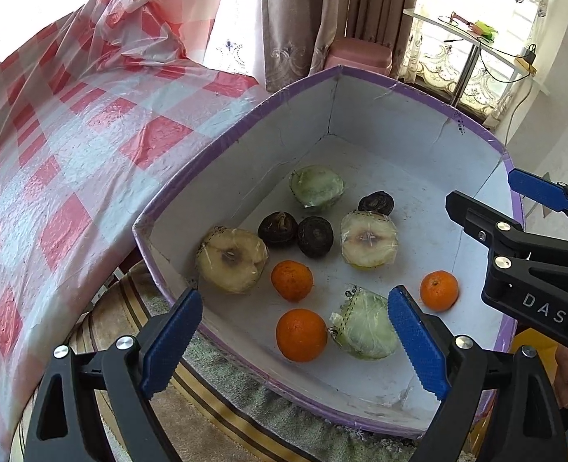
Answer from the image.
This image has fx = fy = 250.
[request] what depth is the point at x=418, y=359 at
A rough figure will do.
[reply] About 7 centimetres.
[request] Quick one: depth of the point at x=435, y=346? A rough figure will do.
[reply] It's 7 centimetres away.
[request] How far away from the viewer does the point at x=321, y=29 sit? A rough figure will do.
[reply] 76 centimetres.
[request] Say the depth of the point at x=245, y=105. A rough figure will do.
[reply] 21 centimetres from the camera.
